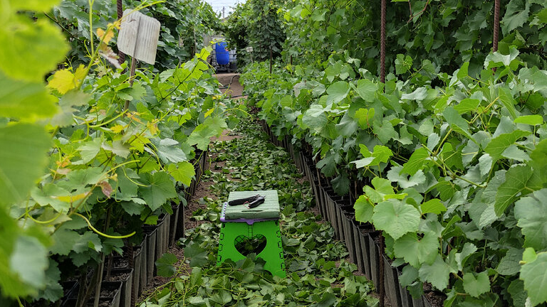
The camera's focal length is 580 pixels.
* **the green plastic stool physical width:** 0.30 metres
* **measured depth of the rusty metal stake seen at <382, 42>:** 2.65 metres
